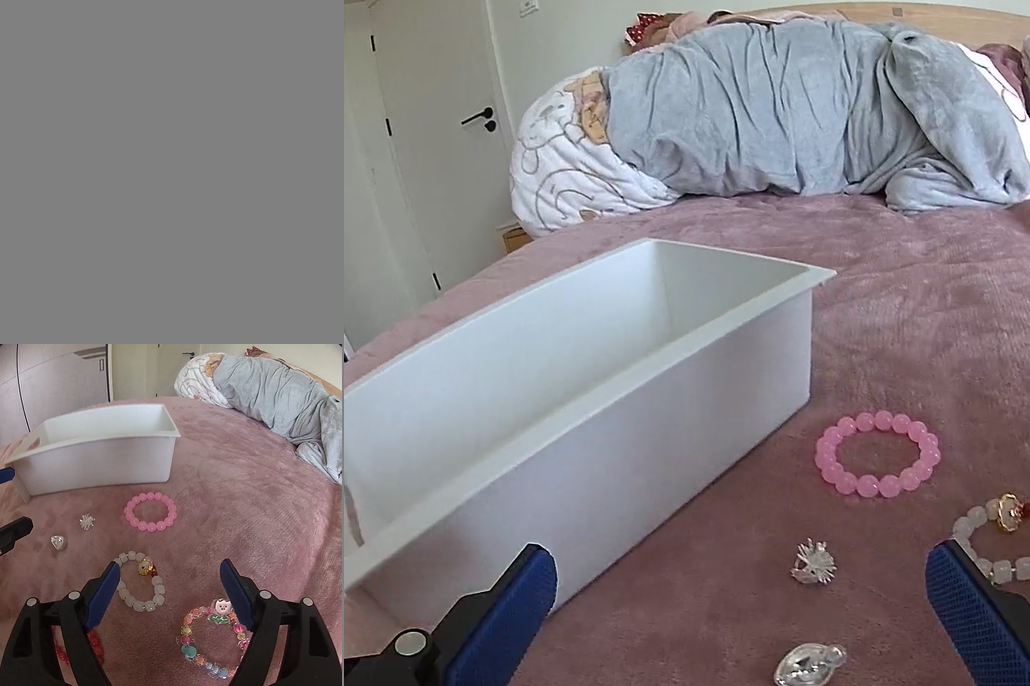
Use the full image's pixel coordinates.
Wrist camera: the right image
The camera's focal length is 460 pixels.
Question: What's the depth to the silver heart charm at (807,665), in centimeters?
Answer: 14.0 centimeters

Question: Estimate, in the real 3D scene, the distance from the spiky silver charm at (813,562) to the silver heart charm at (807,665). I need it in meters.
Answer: 0.049 meters

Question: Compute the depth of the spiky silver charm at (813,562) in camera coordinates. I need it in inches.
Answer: 7.1 inches

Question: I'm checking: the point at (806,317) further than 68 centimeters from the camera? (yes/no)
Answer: no

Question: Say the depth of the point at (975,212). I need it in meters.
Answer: 0.596 meters

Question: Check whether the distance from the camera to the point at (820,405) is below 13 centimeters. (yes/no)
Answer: no

